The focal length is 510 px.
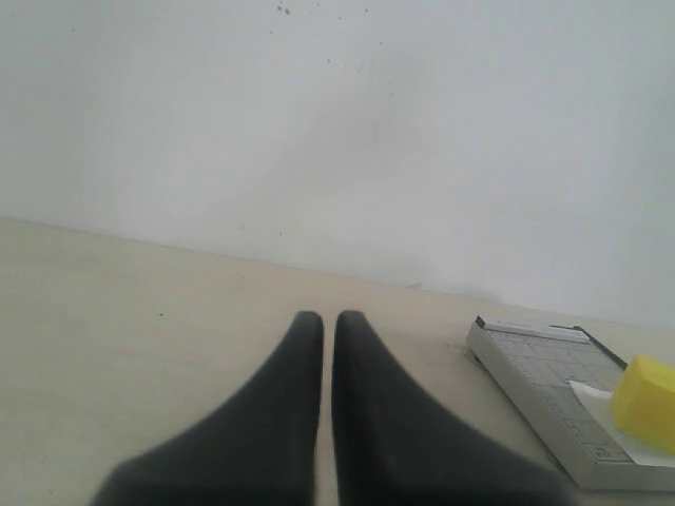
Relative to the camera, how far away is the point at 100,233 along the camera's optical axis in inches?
25.59

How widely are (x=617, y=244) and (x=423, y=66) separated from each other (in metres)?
0.447

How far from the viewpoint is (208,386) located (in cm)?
45.1

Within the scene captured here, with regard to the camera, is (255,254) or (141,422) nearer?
(141,422)

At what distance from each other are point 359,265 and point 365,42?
30.4cm

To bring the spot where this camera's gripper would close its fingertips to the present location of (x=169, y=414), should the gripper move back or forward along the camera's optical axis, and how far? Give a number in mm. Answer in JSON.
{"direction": "forward", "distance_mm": 288}

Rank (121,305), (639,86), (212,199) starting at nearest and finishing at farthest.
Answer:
(121,305) < (212,199) < (639,86)

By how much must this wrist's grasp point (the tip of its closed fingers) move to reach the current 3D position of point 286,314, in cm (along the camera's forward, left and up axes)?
(47.6, 5.1, -7.1)

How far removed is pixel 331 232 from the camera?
0.711 m

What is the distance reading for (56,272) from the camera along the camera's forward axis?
21.61 inches

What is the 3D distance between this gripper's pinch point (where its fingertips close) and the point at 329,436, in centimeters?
34.8

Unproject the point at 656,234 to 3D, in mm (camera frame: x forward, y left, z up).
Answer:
(828, -526, -7)

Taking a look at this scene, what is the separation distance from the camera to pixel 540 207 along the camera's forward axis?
763 mm

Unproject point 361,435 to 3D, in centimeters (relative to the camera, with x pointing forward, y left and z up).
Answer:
(6.7, -0.4, -2.7)

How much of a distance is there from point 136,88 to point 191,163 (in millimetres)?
106

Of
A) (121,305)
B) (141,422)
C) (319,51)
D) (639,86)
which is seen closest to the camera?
(141,422)

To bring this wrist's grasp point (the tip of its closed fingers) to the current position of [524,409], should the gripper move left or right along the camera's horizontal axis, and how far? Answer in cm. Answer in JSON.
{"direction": "right", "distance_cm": 20.3}

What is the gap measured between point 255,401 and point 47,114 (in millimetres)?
612

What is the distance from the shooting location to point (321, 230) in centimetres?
70.6

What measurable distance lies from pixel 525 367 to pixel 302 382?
1.801 feet

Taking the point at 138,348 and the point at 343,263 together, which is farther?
the point at 343,263

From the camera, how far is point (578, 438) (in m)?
0.471

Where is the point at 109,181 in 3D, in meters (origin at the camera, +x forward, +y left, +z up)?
(0.625, 0.270, 0.059)

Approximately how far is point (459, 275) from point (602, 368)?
232 millimetres

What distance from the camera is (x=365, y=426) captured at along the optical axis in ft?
0.228

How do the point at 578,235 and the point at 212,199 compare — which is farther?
the point at 578,235

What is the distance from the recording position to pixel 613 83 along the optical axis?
703 millimetres
